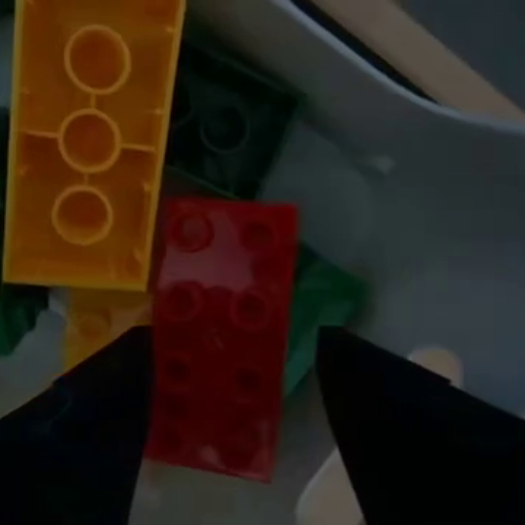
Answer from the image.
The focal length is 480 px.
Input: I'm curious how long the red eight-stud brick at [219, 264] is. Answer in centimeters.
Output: It measures roughly 6.2 cm.
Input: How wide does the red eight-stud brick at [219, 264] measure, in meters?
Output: It's about 0.030 m across.
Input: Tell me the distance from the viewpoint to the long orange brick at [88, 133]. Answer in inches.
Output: The long orange brick at [88, 133] sits about 3.8 in away.
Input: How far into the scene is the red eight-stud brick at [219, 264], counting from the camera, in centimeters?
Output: Maybe 10.8 cm.
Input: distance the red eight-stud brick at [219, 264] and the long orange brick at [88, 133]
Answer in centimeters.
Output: Close to 4.0 cm.
